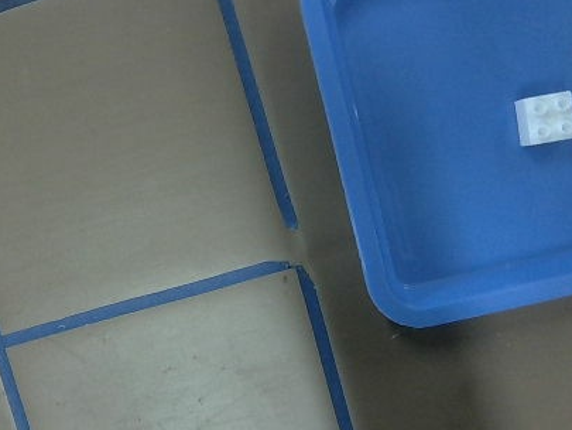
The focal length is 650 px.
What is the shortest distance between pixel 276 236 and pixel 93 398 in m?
0.186

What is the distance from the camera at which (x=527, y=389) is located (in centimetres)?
49.1

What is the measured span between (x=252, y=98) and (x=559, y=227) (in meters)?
0.242

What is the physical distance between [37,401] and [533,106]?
42.0 centimetres

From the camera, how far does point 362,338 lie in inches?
19.20

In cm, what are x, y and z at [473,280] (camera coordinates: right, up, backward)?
(13.5, -4.8, -47.9)

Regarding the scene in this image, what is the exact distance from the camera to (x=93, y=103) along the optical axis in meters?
0.475

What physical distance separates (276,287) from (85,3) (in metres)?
0.250

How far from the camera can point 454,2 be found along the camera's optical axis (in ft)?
1.546

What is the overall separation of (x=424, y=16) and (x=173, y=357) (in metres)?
0.309

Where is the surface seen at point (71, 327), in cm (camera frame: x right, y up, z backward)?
(-16.2, -8.5, -48.6)

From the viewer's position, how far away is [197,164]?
1.569 ft

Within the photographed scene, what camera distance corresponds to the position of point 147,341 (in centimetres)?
48.7

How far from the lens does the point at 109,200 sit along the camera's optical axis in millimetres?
479

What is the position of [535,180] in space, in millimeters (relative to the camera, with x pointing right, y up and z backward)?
(180, 25, -481)

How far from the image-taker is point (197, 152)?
47.8cm

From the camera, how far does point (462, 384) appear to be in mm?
491

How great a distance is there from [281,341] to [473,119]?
21.3 centimetres
